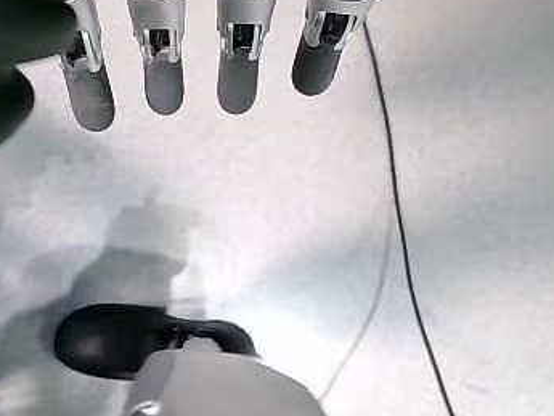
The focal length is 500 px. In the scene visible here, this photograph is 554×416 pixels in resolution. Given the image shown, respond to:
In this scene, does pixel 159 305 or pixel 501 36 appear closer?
pixel 159 305

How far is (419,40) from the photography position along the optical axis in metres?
0.663

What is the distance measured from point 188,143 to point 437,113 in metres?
0.298

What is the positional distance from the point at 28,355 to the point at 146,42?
0.448 m

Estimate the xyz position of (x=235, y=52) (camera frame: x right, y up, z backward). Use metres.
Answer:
(-0.015, 0.053, -0.174)

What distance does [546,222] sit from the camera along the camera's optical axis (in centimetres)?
65.4

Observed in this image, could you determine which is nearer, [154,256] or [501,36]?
[154,256]

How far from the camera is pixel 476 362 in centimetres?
60.7

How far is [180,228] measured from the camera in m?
0.551

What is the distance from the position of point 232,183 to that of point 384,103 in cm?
20.9

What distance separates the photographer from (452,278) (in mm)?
614

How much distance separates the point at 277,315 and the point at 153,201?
0.185m

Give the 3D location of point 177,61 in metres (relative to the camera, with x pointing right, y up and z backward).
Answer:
(-0.034, 0.050, -0.172)

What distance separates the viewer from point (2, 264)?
0.500 meters

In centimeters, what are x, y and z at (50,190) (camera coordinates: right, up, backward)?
(-24.8, 2.0, -52.8)

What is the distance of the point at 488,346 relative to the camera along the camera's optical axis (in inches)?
24.12

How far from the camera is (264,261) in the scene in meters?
0.566

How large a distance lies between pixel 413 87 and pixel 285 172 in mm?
191

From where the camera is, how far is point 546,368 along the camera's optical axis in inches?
24.72

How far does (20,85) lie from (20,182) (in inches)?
20.73
